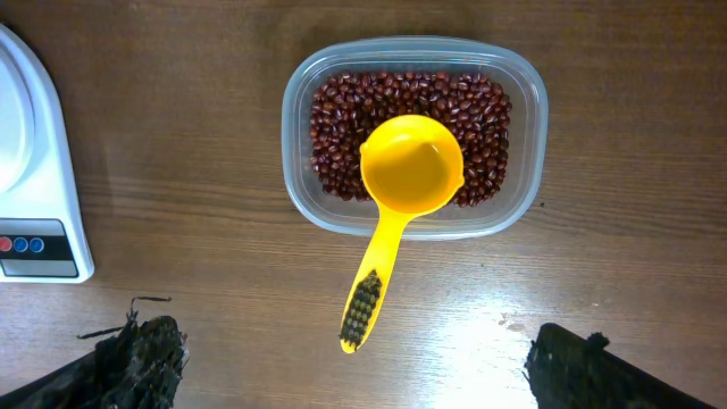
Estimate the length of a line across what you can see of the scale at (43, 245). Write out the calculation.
Actual span ≈ 17.7 cm
Edge pixels: (47, 73), (47, 282)
Apparent span = 282 - 73 = 209 px
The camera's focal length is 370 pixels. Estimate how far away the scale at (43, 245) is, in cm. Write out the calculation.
Depth = focal length × actual span / apparent span = 370 × 17.7 / 209 = 31.3 cm
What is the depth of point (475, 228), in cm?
23.5
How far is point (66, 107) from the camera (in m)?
0.30
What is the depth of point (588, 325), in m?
0.33
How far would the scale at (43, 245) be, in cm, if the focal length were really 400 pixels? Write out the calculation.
Depth = focal length × actual span / apparent span = 400 × 17.7 / 209 = 33.9 cm
